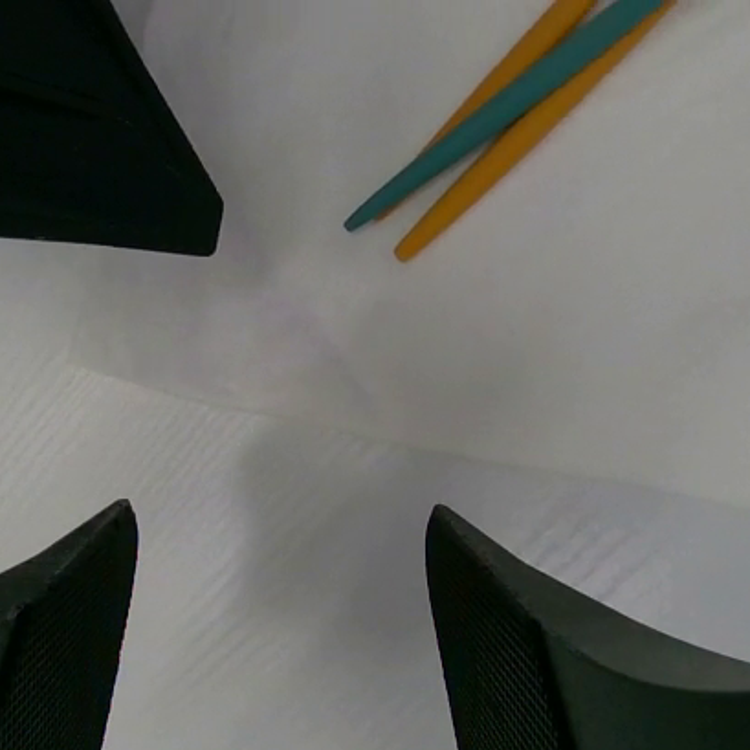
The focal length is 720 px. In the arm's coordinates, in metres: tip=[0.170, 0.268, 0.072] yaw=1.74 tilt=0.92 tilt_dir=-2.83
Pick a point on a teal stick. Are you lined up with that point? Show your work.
Teal stick: at (593, 37)
Where the gripper would land if lowered vertically: (319, 508)
Error right in the picture ≈ 0.074 m
Error up in the picture ≈ 0.125 m
Picture right, in the arm's axes = (cos(yaw), sin(yaw)) = (cos(1.74), sin(1.74)) = (-0.168, 0.986)
Picture up, in the arm's axes = (-sin(yaw), cos(yaw)) = (-0.986, -0.168)
Move = error right × picture right + error up × picture up = 0.074 × (-0.168, 0.986) + 0.125 × (-0.986, -0.168) = (-0.136, 0.052) m
New position = tip + move = (0.170, 0.268) + (-0.136, 0.052) = (0.034, 0.320) m
Length of the move = √((-0.136)² + 0.052²) = 0.146 m
Lined up (within 0.02 m)? 0.146 ≥ 0.02, so no
